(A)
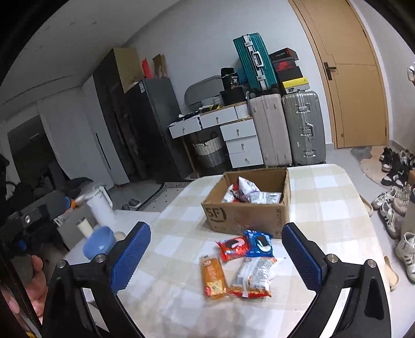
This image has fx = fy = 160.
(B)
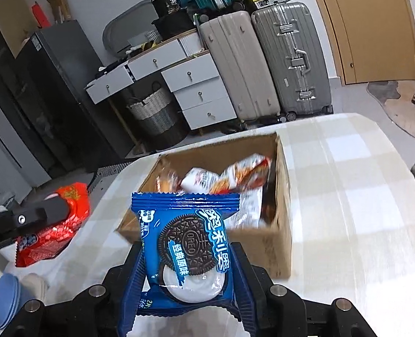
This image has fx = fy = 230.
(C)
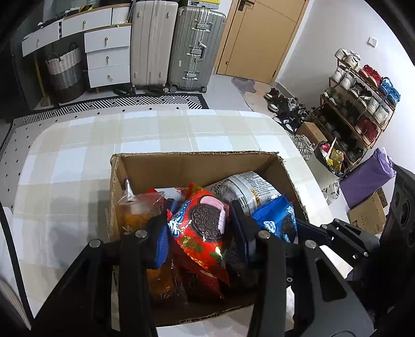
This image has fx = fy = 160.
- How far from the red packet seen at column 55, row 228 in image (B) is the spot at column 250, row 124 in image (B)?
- It comes to 1.68 m.
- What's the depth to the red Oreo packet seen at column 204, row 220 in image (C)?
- Close to 0.11 m.
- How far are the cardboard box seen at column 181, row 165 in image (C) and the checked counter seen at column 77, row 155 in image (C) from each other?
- It's about 0.24 m.
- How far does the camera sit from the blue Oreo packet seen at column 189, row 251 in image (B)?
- Roughly 0.11 m.
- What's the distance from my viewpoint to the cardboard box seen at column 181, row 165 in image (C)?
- It's 0.18 m away.
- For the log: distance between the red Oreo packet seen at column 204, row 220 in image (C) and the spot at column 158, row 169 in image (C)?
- Best guess: 0.10 m.
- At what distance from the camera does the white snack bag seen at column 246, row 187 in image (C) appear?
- 0.16 m or so.
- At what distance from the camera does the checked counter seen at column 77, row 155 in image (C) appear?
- It's about 0.25 m away.
